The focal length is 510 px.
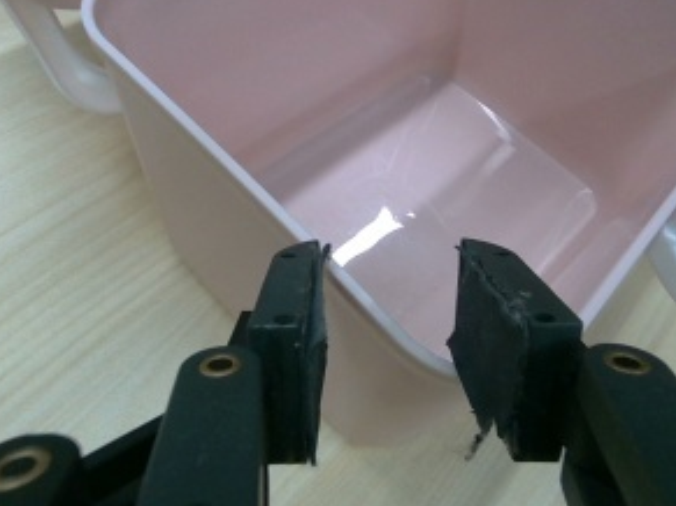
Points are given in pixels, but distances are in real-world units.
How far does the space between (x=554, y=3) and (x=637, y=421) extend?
0.832 ft

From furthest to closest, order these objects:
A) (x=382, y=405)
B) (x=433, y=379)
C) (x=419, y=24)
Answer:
1. (x=419, y=24)
2. (x=382, y=405)
3. (x=433, y=379)

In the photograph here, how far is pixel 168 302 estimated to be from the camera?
0.23 m

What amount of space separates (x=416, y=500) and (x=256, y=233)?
0.14 meters

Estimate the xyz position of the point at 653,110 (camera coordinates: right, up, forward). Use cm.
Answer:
(15.7, 7.1, 24.4)

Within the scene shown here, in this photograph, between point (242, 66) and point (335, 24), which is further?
point (335, 24)

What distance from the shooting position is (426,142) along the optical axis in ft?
0.97

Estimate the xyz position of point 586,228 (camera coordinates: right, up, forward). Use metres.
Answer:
(0.140, 0.014, 0.279)

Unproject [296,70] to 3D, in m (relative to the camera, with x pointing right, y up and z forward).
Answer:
(-0.019, 0.085, 0.233)

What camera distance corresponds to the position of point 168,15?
170mm

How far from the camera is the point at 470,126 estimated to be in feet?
1.01

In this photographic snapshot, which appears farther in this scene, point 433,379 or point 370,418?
point 370,418

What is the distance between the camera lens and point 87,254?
0.787 ft

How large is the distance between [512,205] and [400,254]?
0.08 metres

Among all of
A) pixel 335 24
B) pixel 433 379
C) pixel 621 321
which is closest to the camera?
pixel 433 379

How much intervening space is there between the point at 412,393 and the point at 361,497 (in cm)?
11.2

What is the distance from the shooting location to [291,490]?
201 mm

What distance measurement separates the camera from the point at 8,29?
303 mm

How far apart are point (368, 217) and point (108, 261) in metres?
0.13

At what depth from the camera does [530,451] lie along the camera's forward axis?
7.6cm

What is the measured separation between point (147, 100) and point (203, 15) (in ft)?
0.24

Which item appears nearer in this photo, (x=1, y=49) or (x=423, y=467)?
(x=423, y=467)

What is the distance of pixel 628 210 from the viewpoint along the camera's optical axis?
0.27 meters
